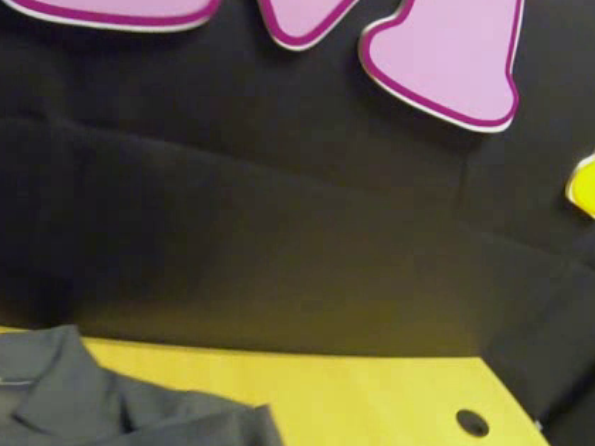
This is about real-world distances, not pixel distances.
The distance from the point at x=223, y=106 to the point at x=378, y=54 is 10.7 centimetres.
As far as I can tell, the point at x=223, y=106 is 26.7 centimetres from the camera.
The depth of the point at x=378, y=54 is 26.5 centimetres.
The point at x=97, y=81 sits 22.8 centimetres from the camera.
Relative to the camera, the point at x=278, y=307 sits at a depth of 41.9 centimetres.
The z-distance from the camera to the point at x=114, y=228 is 29.9 centimetres.
